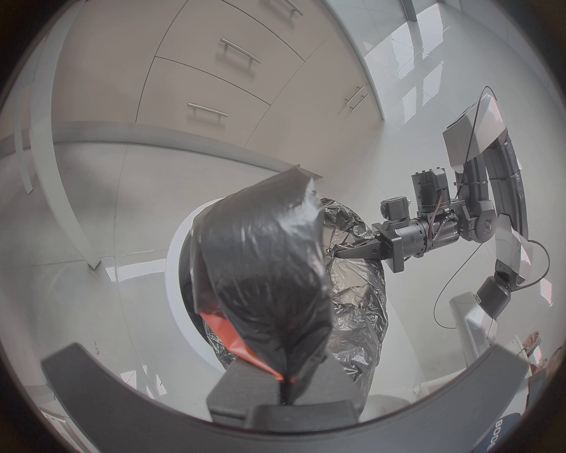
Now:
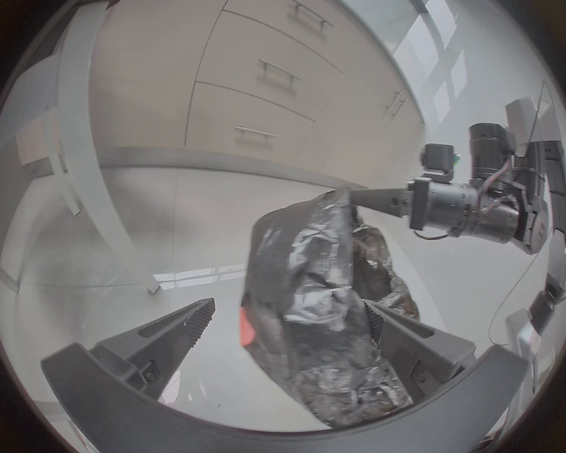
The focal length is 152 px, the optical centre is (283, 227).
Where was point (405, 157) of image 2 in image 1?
[360, 151]
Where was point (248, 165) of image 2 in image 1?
[200, 145]
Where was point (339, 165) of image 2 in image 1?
[293, 151]
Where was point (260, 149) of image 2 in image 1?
[211, 128]
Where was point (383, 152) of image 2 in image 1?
[339, 144]
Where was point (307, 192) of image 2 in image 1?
[255, 175]
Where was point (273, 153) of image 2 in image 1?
[225, 134]
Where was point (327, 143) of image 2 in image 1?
[282, 128]
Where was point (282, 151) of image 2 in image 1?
[234, 132]
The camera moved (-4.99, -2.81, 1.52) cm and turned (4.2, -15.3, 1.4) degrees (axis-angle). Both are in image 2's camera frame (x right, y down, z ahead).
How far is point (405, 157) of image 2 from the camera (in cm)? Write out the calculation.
Match in image 1: (360, 151)
Lens distortion: too large to triangulate
Estimated depth ≈ 83.5 cm
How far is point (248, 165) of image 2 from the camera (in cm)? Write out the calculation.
Match in image 1: (200, 145)
Lens distortion: too large to triangulate
Estimated depth ≈ 65.6 cm
